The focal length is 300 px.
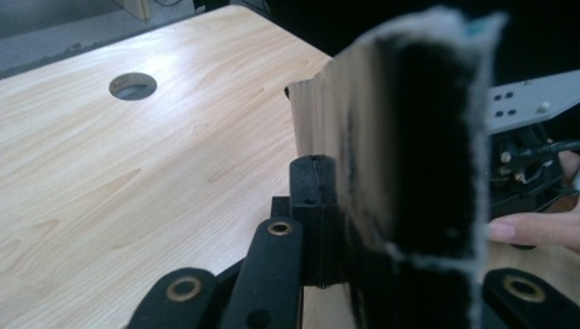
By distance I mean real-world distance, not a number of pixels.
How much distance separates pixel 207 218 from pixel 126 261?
67 millimetres

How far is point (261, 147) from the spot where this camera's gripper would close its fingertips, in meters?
0.207

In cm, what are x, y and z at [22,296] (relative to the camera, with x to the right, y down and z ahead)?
(-18.0, 8.9, 19.8)

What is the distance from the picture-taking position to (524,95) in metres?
0.205

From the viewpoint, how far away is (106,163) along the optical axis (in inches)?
10.62

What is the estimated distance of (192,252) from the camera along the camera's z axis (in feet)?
0.772

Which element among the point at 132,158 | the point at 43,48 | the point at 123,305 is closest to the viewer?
the point at 123,305

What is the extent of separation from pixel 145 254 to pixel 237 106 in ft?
0.613

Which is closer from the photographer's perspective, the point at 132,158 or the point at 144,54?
the point at 132,158

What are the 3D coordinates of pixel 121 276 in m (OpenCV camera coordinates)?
(-0.124, 0.082, 0.216)

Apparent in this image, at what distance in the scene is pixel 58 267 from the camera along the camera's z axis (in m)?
0.212

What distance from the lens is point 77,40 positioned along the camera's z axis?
4.154 ft

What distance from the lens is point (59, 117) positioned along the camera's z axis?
0.956 feet

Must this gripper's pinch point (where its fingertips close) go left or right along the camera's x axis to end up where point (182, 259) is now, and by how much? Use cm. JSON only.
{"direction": "left", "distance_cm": 9.4}

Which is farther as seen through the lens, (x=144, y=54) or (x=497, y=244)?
(x=144, y=54)

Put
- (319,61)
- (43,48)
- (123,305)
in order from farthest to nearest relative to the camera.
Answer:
(43,48), (319,61), (123,305)

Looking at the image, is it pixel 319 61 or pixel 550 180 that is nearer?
pixel 550 180

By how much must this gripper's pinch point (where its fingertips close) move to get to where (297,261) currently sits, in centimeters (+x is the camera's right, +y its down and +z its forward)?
(-0.8, 1.3, -5.1)

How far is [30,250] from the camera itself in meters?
0.216

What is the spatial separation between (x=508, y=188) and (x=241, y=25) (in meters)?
0.408

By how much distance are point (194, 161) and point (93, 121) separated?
0.112 m

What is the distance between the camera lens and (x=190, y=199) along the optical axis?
26.3 centimetres

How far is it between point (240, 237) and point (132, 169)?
120mm

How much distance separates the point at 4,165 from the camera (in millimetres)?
252

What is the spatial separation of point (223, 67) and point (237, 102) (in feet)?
0.219

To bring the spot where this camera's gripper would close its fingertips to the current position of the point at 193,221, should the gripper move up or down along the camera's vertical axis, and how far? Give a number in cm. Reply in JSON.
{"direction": "down", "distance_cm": 4.1}

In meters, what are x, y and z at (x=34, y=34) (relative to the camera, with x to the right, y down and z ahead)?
(-1.072, -0.543, 1.237)
